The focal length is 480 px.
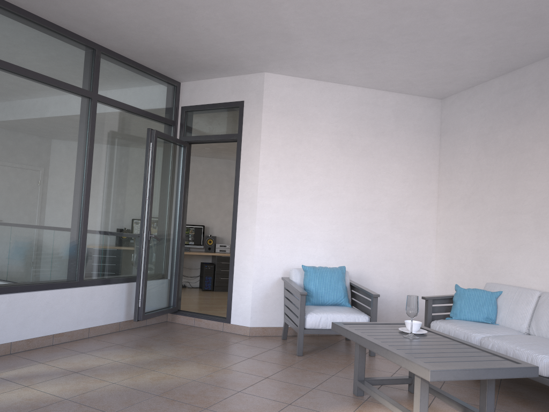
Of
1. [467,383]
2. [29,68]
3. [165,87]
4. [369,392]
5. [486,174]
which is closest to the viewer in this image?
[369,392]

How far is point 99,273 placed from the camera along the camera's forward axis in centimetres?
484

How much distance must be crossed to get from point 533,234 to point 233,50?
3352mm

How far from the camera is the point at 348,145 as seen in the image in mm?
5545

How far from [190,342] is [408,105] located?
373 centimetres

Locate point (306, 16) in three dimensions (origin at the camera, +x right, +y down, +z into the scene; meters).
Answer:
(0.26, -1.54, 3.86)

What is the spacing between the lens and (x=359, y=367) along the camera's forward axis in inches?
135

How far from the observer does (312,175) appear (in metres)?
5.40

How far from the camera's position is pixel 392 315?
5633 millimetres

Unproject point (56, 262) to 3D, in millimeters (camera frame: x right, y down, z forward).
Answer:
(-2019, 523, 4393)

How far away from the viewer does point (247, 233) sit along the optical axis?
5.24m

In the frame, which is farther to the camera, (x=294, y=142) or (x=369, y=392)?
(x=294, y=142)

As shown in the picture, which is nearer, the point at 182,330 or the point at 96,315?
the point at 96,315

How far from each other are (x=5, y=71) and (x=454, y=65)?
13.5ft

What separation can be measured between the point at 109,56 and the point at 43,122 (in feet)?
3.54

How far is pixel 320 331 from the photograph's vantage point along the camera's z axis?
4475mm

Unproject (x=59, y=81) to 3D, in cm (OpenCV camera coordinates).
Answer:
(-197, -114, 435)

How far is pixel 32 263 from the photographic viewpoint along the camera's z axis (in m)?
4.19

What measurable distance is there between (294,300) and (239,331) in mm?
898

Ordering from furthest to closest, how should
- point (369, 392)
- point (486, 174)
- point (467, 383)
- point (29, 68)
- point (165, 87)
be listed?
point (165, 87)
point (486, 174)
point (29, 68)
point (467, 383)
point (369, 392)

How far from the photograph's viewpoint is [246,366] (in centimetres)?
401

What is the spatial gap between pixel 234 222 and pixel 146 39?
2090 millimetres

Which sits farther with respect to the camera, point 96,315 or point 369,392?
point 96,315
